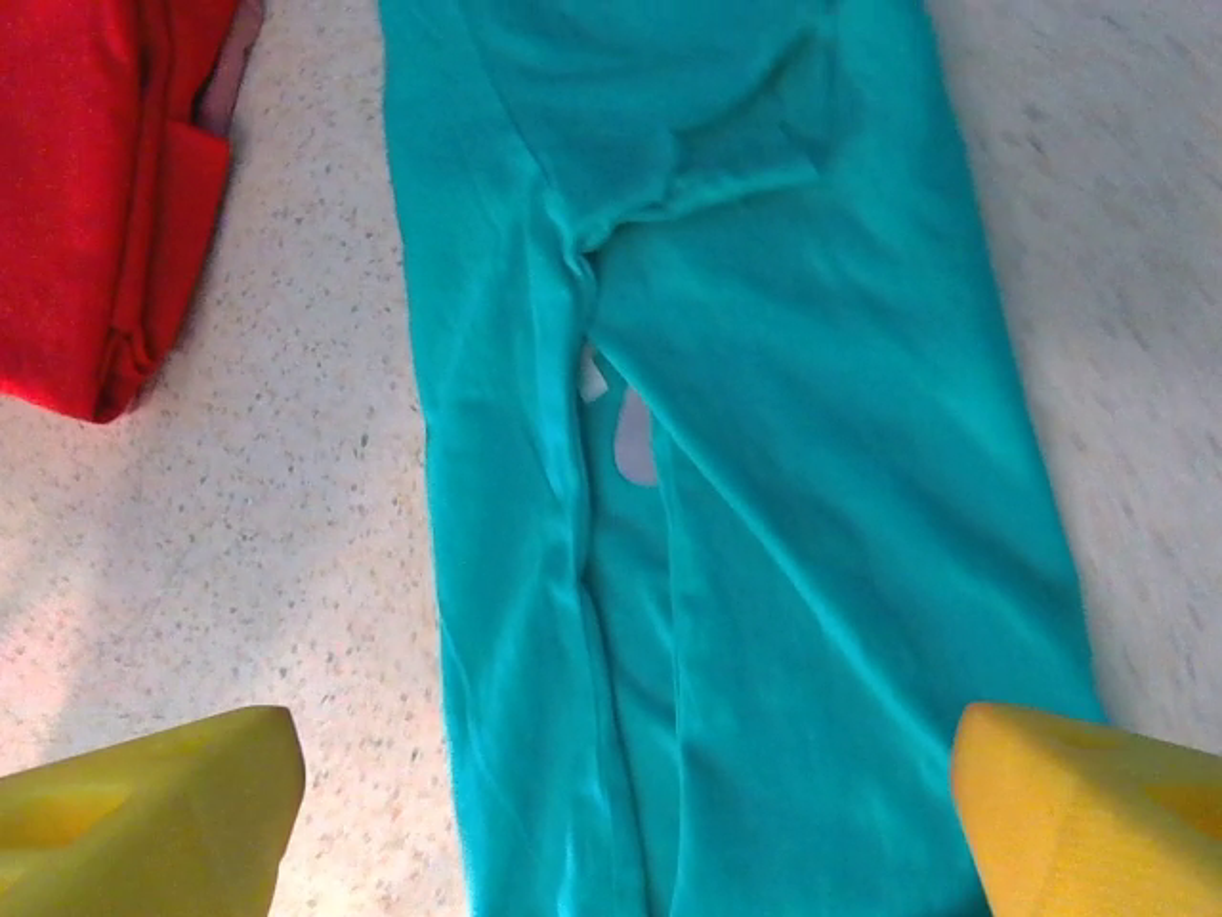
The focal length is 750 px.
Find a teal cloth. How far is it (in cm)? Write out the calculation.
Position in the image: (715, 667)
Endpoints: (427, 483), (1028, 423)
Span in the image = √((1028 − 427)² + (483 − 423)²) = 604 px
Actual span ≈ 19.3 cm
Depth = focal length × actual span / span in the image = 750 × 19.3 / 604 = 24.0 cm
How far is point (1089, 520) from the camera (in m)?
0.202
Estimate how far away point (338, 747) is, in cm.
29.9
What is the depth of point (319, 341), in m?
0.315
